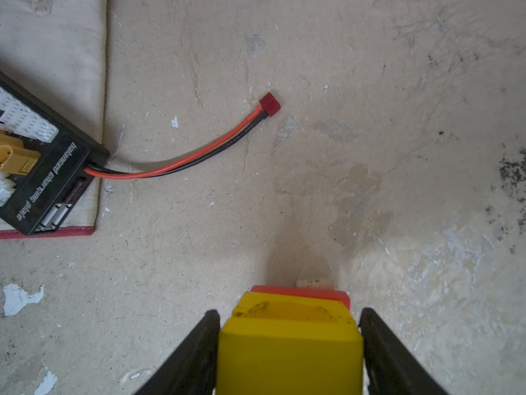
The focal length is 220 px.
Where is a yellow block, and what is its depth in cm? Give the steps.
Location: (290, 340)
Endpoints: (218, 343), (362, 343)
Size in pixels = 362 - 218 = 144 px
Real size ≈ 5.4 cm
Distance = focal length * real size / size in pixels = 220 * 5.4 / 144 = 8.2 cm
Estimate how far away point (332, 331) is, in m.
0.087
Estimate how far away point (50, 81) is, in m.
0.164
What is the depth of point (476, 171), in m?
0.167
